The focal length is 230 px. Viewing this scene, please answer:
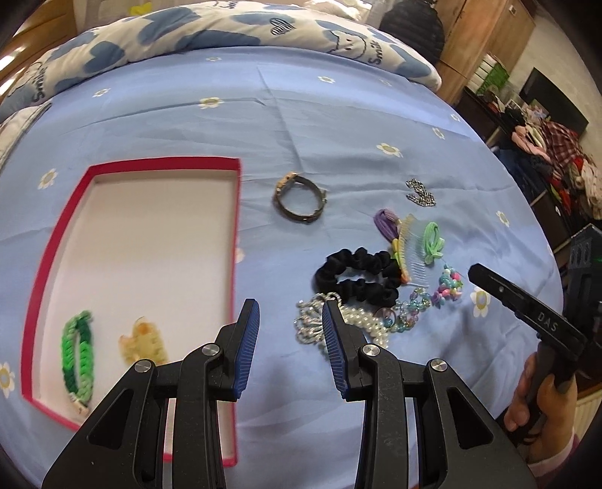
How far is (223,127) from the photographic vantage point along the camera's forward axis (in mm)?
309

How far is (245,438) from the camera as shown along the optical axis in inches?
5.07

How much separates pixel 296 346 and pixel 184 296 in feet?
0.341

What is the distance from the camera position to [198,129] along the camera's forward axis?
11.77 inches

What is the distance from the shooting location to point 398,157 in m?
0.364

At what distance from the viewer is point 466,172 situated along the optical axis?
0.426m

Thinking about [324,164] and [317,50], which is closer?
[324,164]

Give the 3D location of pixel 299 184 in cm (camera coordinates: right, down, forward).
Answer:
(1.1, -7.7, 27.6)

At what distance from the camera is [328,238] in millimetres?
245

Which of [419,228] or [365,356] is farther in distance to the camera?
[419,228]

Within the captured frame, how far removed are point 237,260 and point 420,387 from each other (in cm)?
18.1

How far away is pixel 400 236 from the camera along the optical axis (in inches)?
9.73

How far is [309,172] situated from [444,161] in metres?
0.360

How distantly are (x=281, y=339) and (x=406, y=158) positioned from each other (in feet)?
1.239

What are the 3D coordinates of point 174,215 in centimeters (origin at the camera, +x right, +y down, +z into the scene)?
(-12.2, -3.4, 22.2)

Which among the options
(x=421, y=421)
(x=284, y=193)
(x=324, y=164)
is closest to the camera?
(x=421, y=421)

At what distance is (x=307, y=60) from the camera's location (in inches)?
22.43

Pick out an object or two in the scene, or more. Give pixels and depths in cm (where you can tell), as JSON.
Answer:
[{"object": "green hair tie", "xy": [432, 241]}, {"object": "yellow clip", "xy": [142, 341], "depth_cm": 13.5}, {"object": "watch", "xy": [299, 198], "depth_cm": 26.6}, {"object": "metal chain", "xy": [421, 192]}, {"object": "green braided bracelet", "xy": [78, 352]}, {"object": "folded blue-and-white duvet", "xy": [210, 33]}]
